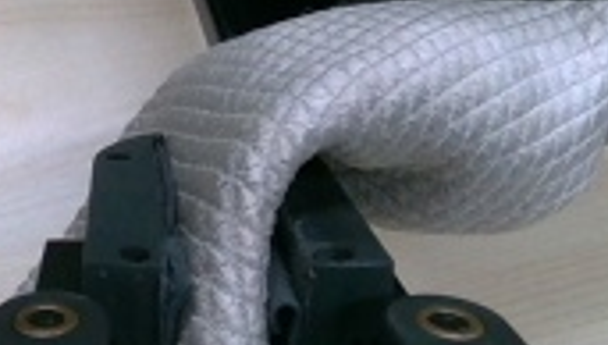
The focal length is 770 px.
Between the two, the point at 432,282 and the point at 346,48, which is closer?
the point at 346,48

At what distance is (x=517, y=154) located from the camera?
0.343 ft

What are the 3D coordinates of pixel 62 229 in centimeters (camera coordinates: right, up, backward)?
(-6.0, -1.4, -18.4)

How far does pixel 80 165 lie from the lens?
0.192m

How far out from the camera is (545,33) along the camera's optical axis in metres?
0.105

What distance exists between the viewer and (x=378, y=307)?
3.29 inches

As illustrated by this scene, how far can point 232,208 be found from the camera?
8.9 cm

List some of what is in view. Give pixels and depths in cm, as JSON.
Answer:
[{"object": "folded grey cloth", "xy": [378, 119], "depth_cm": 9.7}]

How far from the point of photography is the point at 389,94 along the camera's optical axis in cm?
9.6

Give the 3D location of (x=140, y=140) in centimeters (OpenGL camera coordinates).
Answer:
(-2.3, 0.4, -10.6)

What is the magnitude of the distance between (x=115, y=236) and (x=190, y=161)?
19 millimetres

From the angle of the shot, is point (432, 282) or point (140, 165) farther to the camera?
point (432, 282)

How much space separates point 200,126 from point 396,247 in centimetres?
11.1

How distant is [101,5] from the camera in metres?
0.211

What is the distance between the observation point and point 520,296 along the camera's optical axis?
20.3cm

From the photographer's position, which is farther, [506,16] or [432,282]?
[432,282]

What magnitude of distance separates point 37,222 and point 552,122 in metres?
0.126
